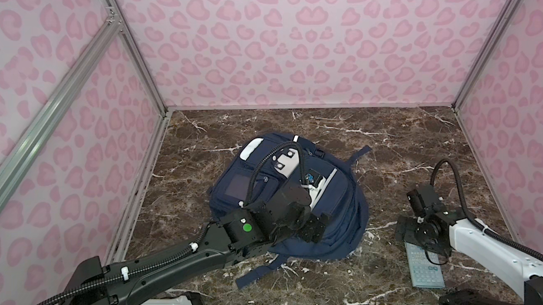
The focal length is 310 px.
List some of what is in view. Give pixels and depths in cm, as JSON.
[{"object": "aluminium diagonal frame bar", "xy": [52, 97], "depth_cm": 71.0}]
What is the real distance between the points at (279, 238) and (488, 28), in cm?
95.6
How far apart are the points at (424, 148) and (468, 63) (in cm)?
35.3
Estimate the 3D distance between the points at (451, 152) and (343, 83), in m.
0.457
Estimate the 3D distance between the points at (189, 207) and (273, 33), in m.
0.622
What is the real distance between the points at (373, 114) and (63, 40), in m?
0.995
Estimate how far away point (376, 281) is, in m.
0.823
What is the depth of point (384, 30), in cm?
102.4
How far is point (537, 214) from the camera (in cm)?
88.7
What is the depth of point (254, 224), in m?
0.552
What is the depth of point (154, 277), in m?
0.440
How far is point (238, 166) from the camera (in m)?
0.963
